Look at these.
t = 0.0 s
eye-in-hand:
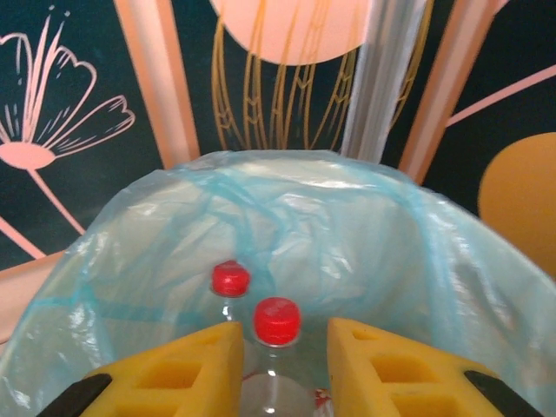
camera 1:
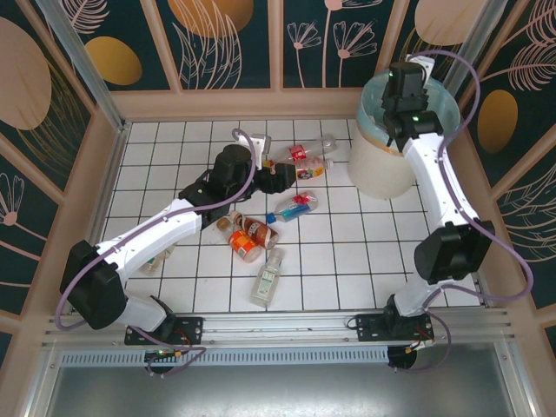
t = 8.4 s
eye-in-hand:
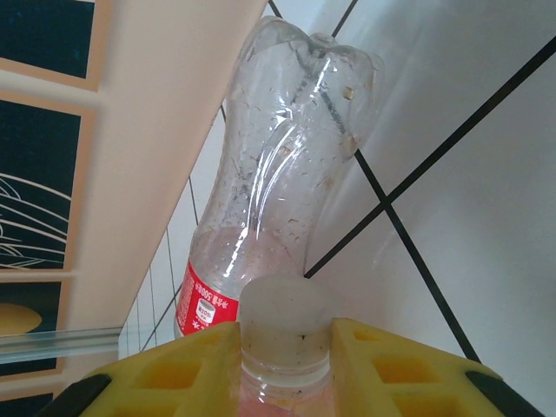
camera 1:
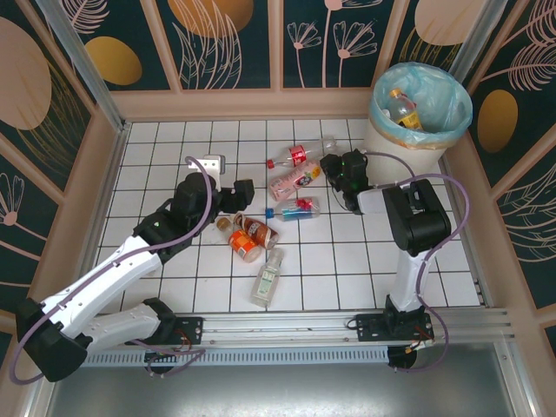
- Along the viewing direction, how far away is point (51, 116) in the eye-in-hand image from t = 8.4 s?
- 0.331 metres.
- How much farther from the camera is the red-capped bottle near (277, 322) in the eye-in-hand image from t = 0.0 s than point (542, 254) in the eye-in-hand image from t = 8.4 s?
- 0.103 metres.
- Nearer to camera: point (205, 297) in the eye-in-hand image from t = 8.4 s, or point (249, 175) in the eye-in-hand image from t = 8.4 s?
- Point (249, 175) in the eye-in-hand image from t = 8.4 s.
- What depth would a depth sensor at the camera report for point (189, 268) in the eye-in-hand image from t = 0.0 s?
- 0.255 metres.
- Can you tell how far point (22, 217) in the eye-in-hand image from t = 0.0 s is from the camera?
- 0.354 metres.
